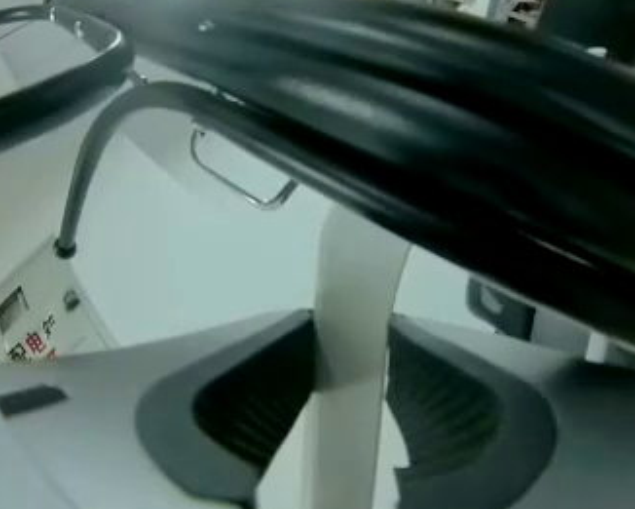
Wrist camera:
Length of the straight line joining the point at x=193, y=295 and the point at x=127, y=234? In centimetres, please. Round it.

30 centimetres

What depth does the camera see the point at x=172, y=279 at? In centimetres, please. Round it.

73 centimetres

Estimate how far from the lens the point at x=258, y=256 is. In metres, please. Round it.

0.76 metres

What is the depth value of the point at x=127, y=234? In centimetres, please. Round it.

80 centimetres

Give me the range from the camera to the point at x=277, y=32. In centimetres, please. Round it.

6 centimetres

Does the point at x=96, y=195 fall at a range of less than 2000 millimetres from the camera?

yes

